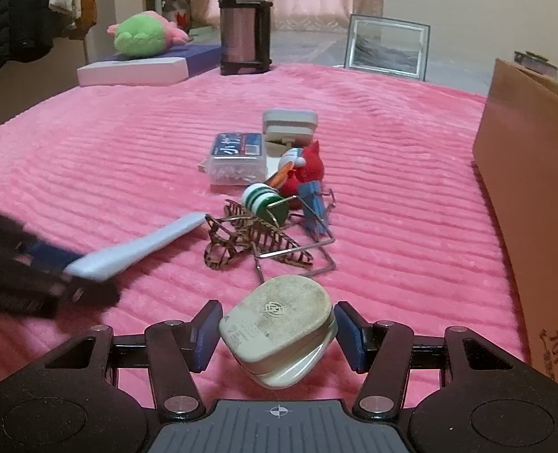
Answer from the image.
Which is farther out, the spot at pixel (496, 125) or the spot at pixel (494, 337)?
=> The spot at pixel (496, 125) lies farther out.
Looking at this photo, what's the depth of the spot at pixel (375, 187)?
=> 324 millimetres or so.
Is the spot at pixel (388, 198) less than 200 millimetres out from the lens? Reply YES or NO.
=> NO
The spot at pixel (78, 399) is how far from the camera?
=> That's 51 millimetres.
